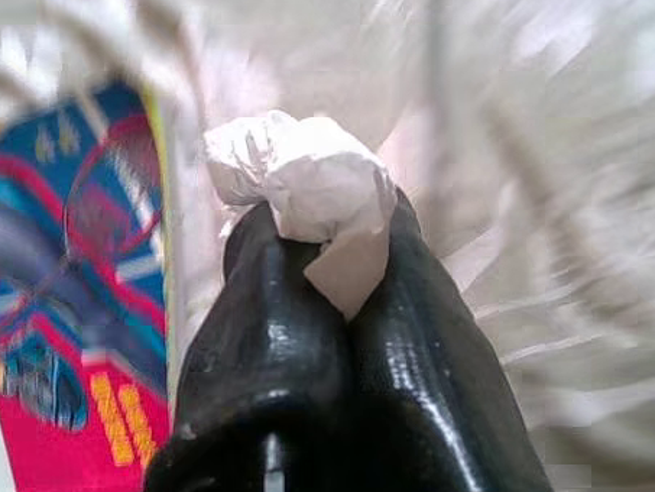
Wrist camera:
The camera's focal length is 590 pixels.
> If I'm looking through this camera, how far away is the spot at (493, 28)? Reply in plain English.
The spot at (493, 28) appears at a camera distance of 0.216 meters.
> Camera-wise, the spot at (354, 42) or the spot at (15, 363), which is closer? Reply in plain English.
In the comparison between the spot at (354, 42) and the spot at (15, 363), the closer to the camera is the spot at (15, 363).
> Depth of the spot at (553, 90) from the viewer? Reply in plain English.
The distance between the lens and the spot at (553, 90) is 0.200 meters.
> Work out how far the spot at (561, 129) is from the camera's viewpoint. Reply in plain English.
Looking through the camera, the spot at (561, 129) is about 0.193 meters away.
